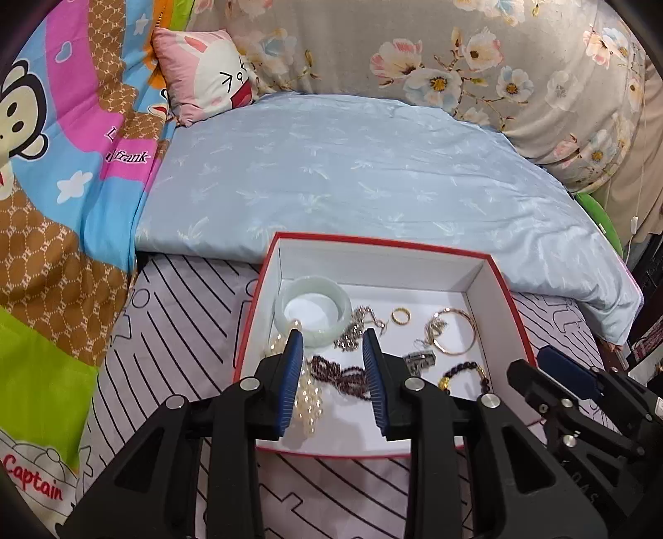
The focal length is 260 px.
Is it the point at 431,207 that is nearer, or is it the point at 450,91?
the point at 431,207

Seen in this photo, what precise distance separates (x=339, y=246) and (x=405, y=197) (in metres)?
0.173

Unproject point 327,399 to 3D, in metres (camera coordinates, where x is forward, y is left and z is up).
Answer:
(0.191, 0.003, -0.107)

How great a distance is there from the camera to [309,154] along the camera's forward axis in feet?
1.392

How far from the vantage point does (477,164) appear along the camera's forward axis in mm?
542

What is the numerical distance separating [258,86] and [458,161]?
0.759 m

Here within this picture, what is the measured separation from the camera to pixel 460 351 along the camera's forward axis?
0.228 m

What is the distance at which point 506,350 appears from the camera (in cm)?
19.2

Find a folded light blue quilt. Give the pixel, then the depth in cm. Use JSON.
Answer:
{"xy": [372, 173], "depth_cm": 39.5}

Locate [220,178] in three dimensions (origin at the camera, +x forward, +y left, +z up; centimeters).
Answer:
(34.2, 16.8, 13.6)

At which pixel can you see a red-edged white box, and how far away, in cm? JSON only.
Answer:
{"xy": [503, 286], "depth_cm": 21.2}

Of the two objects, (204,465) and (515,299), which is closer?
(204,465)

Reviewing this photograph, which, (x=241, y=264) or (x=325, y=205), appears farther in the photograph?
(x=325, y=205)

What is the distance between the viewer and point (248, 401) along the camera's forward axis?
6.9 cm

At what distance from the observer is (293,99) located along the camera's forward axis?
0.694 meters

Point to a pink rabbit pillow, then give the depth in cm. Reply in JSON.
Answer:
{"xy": [207, 74], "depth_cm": 50.0}

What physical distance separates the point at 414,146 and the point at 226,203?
1.511 ft

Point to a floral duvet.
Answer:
[497, 62]

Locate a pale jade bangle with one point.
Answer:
(313,309)

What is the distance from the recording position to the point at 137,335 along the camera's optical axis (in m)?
0.202

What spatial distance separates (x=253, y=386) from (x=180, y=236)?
0.806 feet

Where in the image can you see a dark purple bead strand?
[340, 375]

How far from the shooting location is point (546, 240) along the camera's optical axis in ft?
1.139
